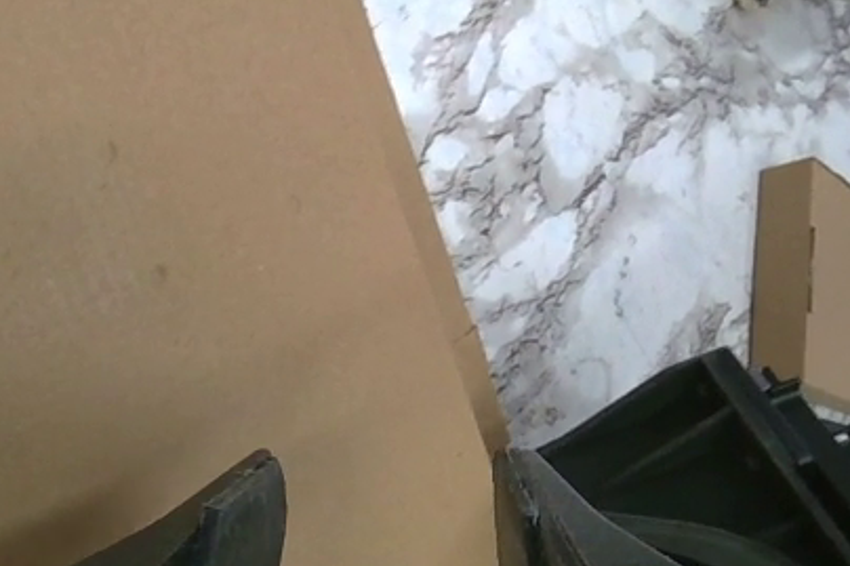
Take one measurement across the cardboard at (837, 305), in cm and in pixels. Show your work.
Actual span ≈ 13.8 cm
Edge pixels: (833, 407), (844, 182)
Span in the image = √((844 − 833)² + (407 − 182)²) = 225 px
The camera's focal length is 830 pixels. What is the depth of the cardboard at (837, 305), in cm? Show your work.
Depth = focal length × actual span / span in the image = 830 × 13.8 / 225 = 50.9 cm
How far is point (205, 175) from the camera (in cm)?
17.2
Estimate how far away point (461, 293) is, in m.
0.319
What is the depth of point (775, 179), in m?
0.487
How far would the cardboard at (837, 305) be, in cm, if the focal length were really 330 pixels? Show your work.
Depth = focal length × actual span / span in the image = 330 × 13.8 / 225 = 20.2 cm
